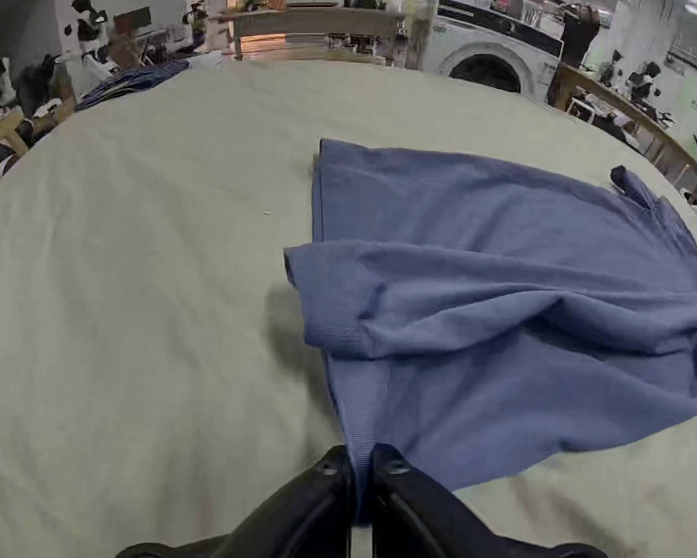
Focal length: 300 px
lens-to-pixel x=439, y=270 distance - 7.6 in
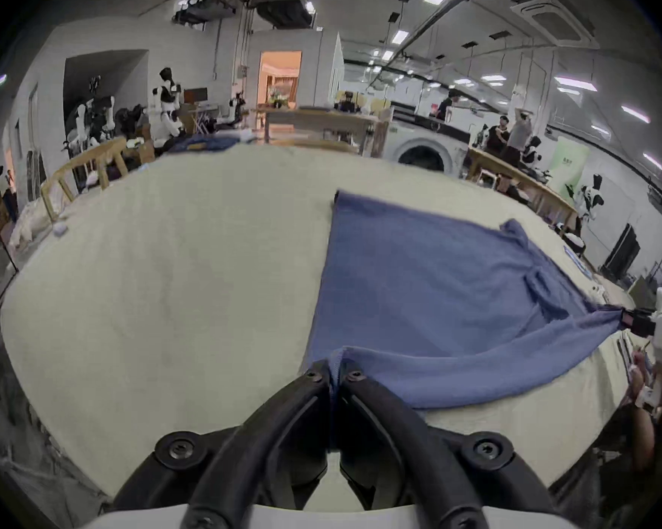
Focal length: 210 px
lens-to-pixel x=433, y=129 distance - 43.5 in
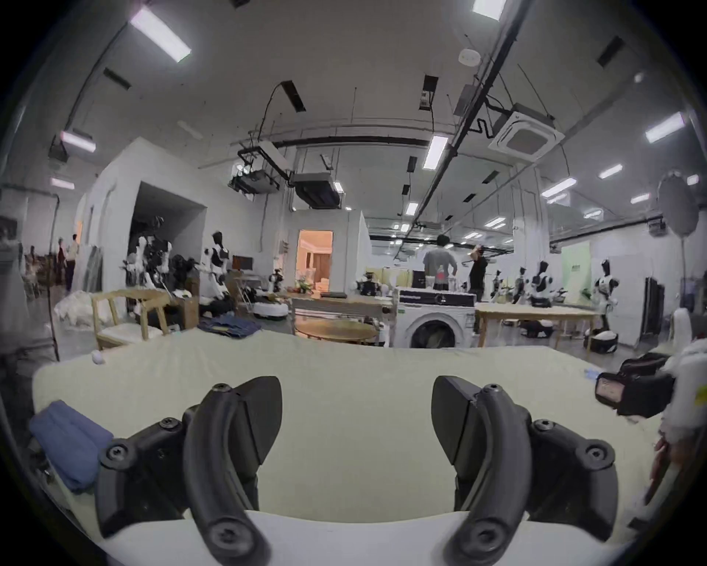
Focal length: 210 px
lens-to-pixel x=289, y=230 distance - 258.7 in
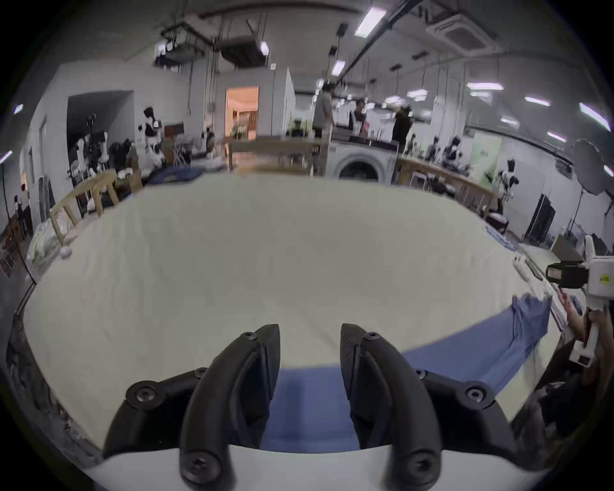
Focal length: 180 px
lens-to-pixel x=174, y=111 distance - 128.8 in
